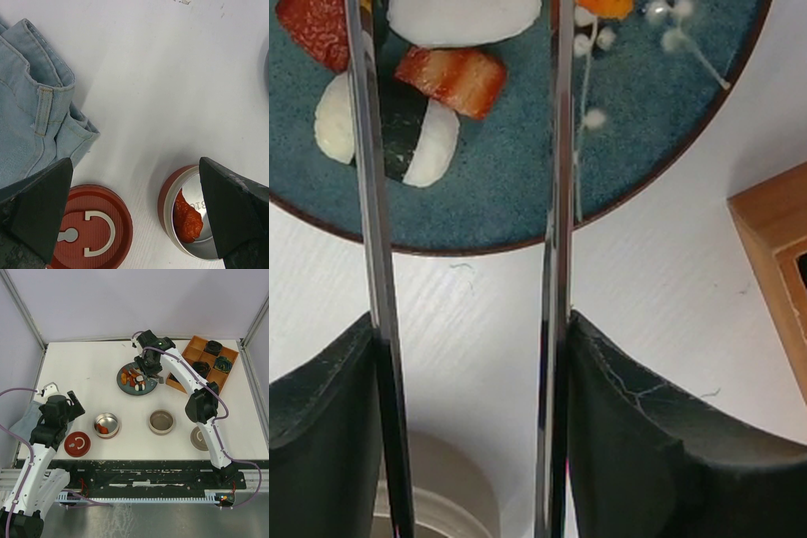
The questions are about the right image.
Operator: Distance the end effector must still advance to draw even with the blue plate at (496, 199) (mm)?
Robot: 80mm
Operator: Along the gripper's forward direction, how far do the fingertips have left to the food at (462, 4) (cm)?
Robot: 9.4cm
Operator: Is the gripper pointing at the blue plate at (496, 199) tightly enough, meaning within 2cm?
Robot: no
